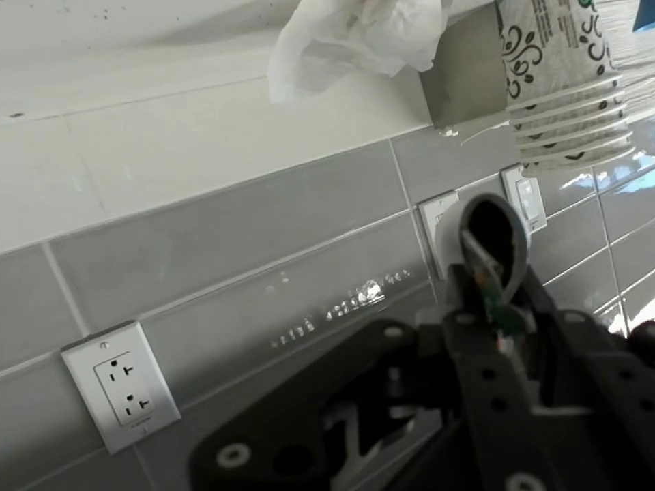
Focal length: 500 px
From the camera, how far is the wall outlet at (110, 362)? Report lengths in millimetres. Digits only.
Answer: 489
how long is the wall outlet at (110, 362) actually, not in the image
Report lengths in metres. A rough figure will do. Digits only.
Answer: 0.12
